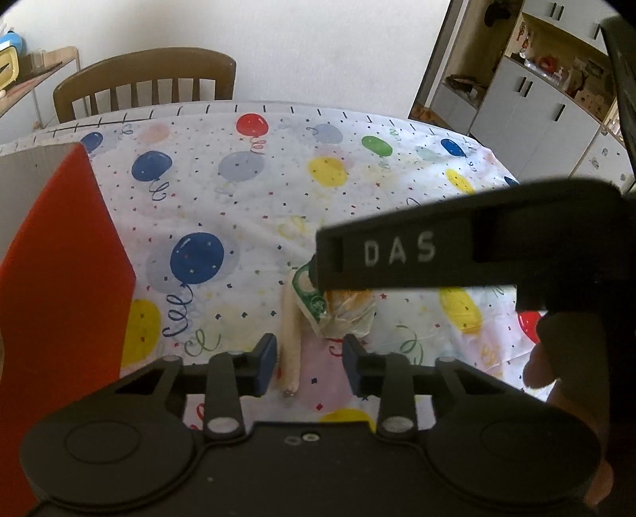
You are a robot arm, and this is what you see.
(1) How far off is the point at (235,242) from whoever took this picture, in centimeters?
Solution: 20.8 cm
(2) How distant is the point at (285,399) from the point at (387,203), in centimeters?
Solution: 19.7 cm
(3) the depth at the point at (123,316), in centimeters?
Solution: 15.1 cm
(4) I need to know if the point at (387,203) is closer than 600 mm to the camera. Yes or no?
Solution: Yes
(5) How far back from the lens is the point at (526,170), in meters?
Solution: 1.572 m
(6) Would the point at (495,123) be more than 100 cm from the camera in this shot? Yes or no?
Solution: Yes
